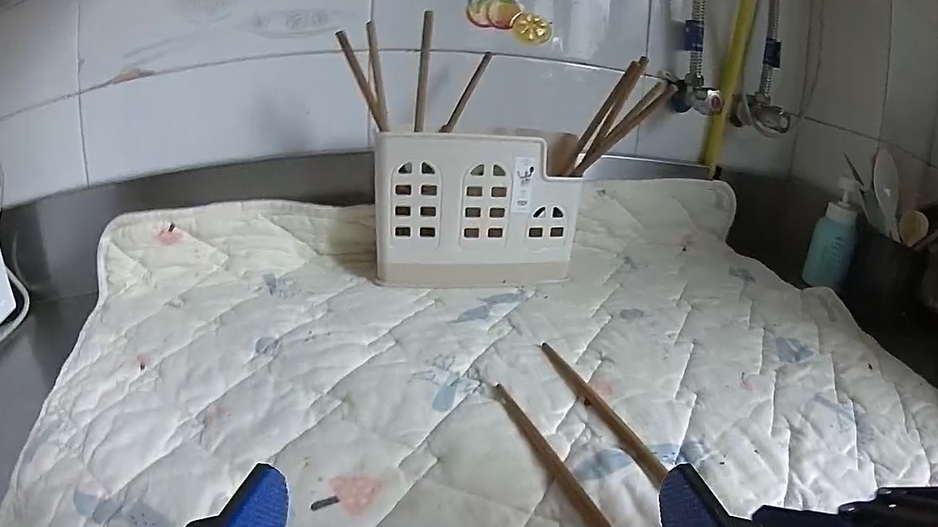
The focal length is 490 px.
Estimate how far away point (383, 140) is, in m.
0.385
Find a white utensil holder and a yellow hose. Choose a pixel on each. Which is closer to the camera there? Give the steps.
White utensil holder: at (470, 208), depth ≈ 42.4 cm
Yellow hose: at (730, 80), depth ≈ 52.6 cm
Depths: 42.4 < 52.6
Closer: white utensil holder
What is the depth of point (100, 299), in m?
0.400
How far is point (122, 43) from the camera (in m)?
0.339
